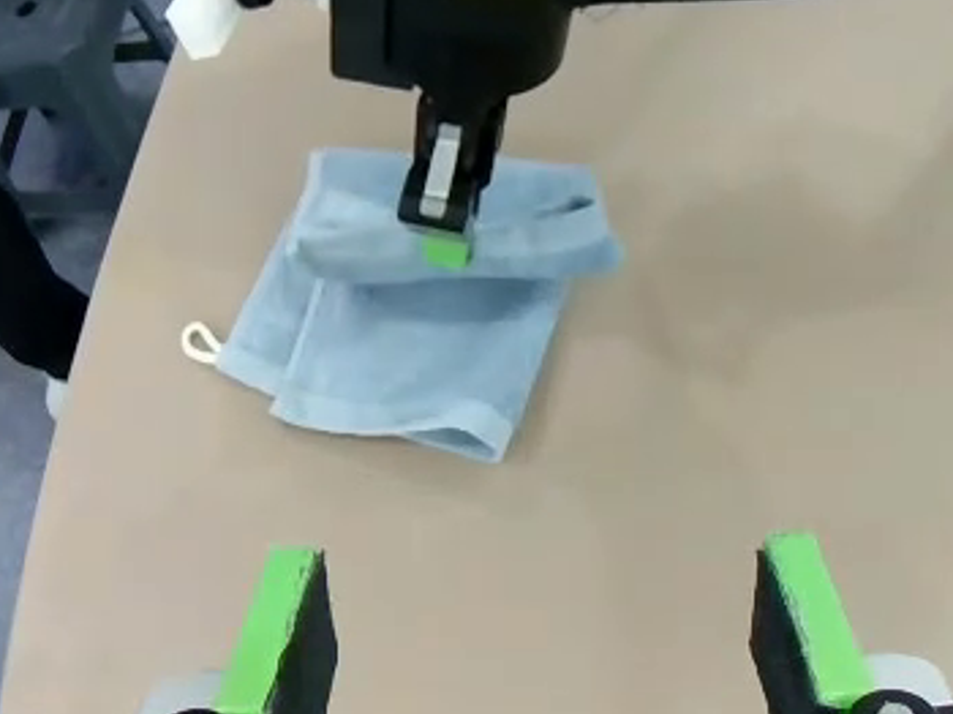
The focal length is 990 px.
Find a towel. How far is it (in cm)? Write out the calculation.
Pixel: (390, 325)
Edges: (290, 225), (546, 348)
Span in pixels = √((546 − 290)² + (348 − 225)²) = 284 px
True span ≈ 17.6 cm
Depth = focal length × true span ÷ span in pixels = 990 × 17.6 ÷ 284 = 61.4 cm
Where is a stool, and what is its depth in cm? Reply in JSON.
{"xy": [44, 14], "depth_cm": 133.1}
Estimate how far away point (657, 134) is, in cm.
63.5
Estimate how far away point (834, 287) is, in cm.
58.7
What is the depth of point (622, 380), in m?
0.56
